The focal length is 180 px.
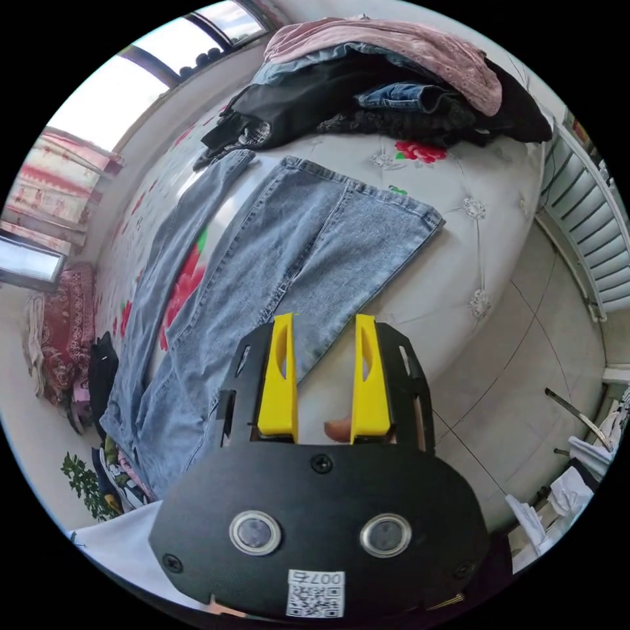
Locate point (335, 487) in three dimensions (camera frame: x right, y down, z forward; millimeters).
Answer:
(5, 46, 39)

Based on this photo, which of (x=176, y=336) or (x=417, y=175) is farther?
(x=176, y=336)

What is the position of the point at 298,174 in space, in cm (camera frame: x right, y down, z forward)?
(-2.9, -23.7, 24.0)

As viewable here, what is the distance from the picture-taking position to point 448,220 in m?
0.179

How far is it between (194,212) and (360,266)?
0.430 m

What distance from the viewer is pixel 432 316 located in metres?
0.178

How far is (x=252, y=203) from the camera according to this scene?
26.8cm

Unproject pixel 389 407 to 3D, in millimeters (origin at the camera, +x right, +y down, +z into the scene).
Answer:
(29, 34, 65)

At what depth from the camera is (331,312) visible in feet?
0.680

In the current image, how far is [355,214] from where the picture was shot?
213 millimetres

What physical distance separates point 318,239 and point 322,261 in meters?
0.034

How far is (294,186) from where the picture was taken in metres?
0.247

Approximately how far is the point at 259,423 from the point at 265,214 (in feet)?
0.962

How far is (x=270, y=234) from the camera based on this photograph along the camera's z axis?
25.5 centimetres

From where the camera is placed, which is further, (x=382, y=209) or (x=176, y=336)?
(x=176, y=336)

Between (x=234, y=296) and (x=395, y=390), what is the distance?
0.845ft

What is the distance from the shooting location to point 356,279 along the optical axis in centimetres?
20.4

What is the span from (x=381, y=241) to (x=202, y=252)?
325mm

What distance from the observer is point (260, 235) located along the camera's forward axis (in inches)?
10.29

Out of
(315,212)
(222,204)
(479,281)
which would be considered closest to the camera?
(479,281)

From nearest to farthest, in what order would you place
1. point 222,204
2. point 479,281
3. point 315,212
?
1. point 479,281
2. point 315,212
3. point 222,204

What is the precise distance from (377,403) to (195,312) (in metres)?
0.328

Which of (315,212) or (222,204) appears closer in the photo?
(315,212)
